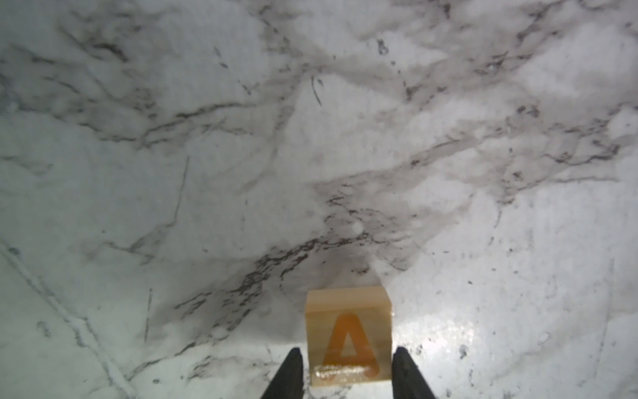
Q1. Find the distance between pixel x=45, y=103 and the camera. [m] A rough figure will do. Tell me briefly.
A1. 0.09 m, roughly.

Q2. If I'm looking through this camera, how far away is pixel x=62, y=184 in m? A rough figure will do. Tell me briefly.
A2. Around 0.10 m.

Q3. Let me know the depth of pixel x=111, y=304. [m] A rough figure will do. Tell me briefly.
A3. That's 0.10 m.

